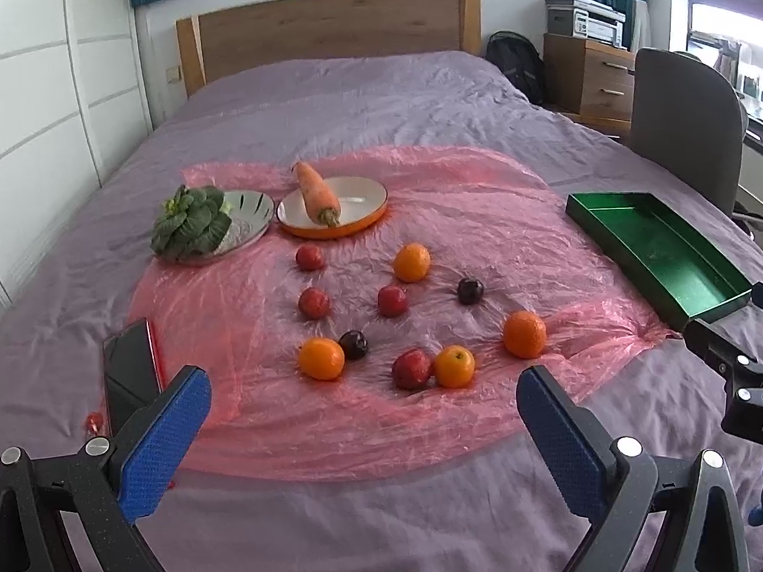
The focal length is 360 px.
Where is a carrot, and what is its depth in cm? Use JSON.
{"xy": [321, 203], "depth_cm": 49.1}
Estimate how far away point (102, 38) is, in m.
1.041
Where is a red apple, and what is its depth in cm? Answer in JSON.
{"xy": [412, 366], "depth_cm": 29.5}
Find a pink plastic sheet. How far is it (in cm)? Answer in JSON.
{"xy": [488, 219], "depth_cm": 48.1}
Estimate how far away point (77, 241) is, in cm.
53.4
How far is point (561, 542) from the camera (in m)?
0.165
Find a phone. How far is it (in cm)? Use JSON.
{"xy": [132, 375], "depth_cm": 30.9}
